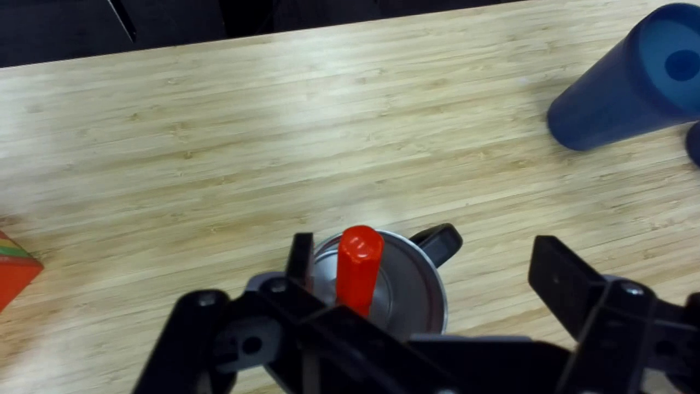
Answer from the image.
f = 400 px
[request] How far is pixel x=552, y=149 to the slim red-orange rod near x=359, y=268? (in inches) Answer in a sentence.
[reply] Measured point to point, pixel x=552, y=149 and the slim red-orange rod near x=359, y=268 are 10.3 inches apart.
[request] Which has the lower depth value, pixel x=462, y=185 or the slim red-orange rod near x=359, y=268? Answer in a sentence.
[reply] Comparing pixel x=462, y=185 and the slim red-orange rod near x=359, y=268, the smaller distance from the camera belongs to the slim red-orange rod near x=359, y=268.
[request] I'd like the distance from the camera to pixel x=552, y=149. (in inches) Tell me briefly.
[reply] The distance from the camera to pixel x=552, y=149 is 14.7 inches.
